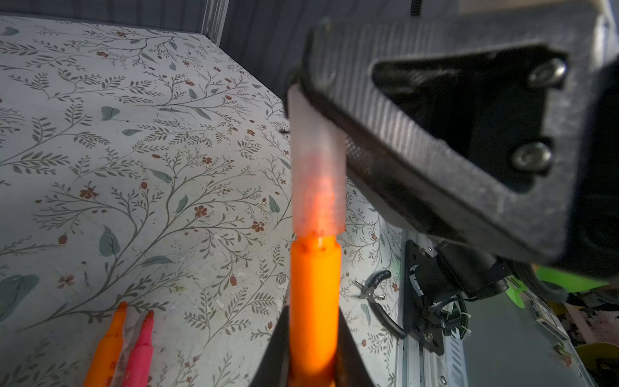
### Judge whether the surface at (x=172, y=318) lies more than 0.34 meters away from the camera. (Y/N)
N

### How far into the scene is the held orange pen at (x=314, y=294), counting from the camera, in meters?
Relative to the camera, the held orange pen at (x=314, y=294) sits at a depth of 0.059 meters.

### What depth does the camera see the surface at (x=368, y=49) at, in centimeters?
The surface at (x=368, y=49) has a depth from the camera of 5.0 centimeters.

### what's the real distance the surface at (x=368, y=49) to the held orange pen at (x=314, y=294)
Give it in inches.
Measured in 3D, the distance from the surface at (x=368, y=49) to the held orange pen at (x=314, y=294) is 2.3 inches.

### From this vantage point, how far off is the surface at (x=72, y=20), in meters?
The camera is separated from the surface at (x=72, y=20) by 0.375 meters.

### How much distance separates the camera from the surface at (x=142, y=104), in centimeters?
The surface at (x=142, y=104) is at a depth of 33.4 centimeters.

